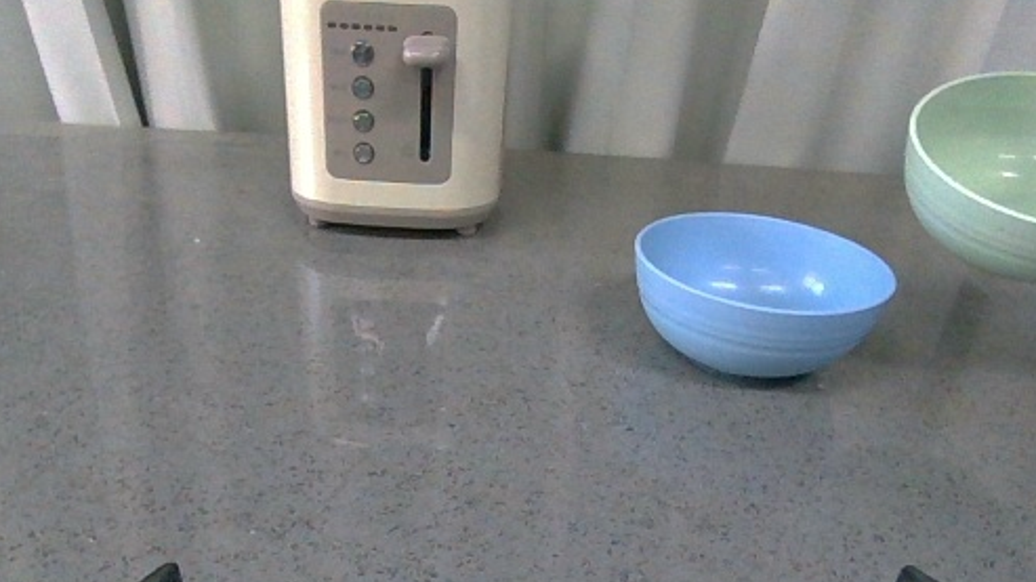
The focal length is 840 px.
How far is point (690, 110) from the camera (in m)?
0.80
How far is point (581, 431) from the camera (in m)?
0.39
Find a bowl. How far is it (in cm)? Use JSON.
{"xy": [753, 318], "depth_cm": 39.0}
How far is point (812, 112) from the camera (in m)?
0.78
